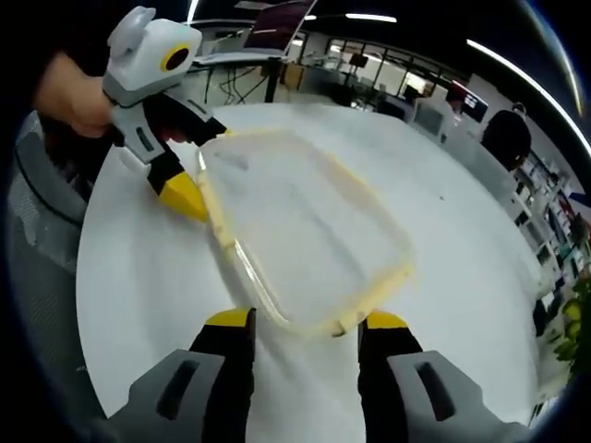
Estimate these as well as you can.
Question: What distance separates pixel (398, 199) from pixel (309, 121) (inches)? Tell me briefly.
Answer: Pixel (309, 121) lies at a distance from pixel (398, 199) of about 11.5 inches.

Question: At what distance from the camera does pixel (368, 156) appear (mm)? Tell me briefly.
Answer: Pixel (368, 156) has a depth from the camera of 361 millimetres.

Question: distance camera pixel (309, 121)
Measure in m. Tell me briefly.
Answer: From the lens, pixel (309, 121) is about 0.430 metres away.

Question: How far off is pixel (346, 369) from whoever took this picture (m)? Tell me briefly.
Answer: Measured from the camera, pixel (346, 369) is 0.115 metres away.

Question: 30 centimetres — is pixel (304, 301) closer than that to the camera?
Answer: Yep.

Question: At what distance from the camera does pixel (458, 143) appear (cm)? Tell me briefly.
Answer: In this image, the depth of pixel (458, 143) is roughly 67.3 centimetres.

